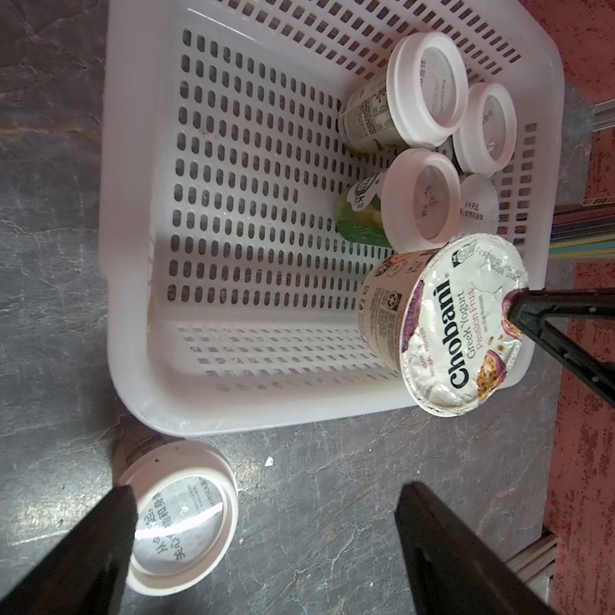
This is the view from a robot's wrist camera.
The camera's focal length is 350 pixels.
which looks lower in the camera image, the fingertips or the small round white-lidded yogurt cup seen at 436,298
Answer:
the fingertips
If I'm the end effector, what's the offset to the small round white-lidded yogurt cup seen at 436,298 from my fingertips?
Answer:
8.7 centimeters to the right, 1.1 centimeters up, 9.8 centimeters forward
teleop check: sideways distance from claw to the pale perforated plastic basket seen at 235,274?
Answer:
2.4 centimeters to the left
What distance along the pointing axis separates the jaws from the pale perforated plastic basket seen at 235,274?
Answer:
18.4 centimeters
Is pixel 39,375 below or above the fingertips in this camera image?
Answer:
above
